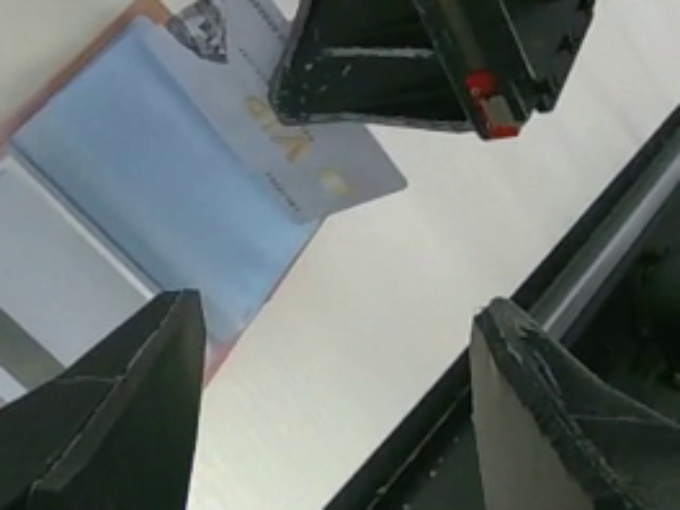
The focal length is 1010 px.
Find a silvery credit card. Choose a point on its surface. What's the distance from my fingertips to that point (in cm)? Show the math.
Where the fingertips would meet: at (331, 324), depth ≈ 14.9 cm
Silvery credit card: at (325, 168), depth ≈ 34.0 cm
Ahead = object depth − fingertip depth = 34.0 − 14.9 = 19.1 cm
Right of the fingertips ≈ -0.1 cm
Down from the fingertips ≈ -2.8 cm
Straight-line distance = √(ahead² + right² + down²) = √(19.1² + (-0.1)² + (-2.8)²) = 19.3 cm
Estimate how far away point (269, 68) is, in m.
0.316
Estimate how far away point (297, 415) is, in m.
0.350
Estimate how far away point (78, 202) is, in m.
0.314
